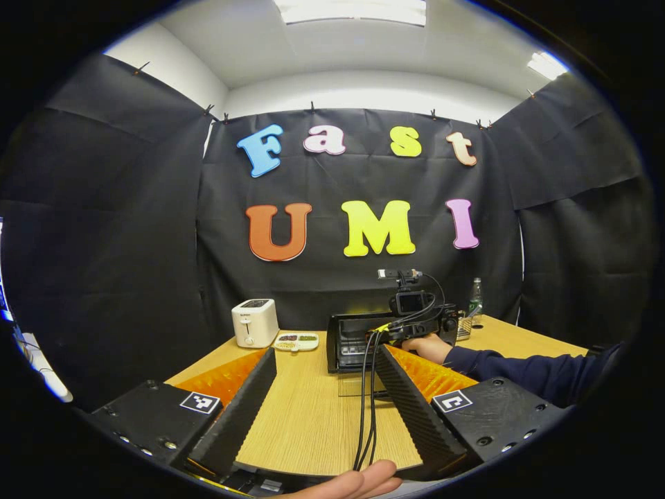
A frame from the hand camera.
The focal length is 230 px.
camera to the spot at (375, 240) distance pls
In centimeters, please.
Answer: around 102.2 centimeters
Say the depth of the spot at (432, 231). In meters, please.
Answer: around 1.026 meters
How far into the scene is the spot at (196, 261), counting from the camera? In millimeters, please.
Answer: around 942 millimeters
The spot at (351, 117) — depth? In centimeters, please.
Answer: around 113.6 centimeters
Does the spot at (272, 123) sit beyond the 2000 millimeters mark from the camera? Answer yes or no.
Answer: no
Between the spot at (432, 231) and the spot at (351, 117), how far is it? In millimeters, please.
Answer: around 911 millimeters
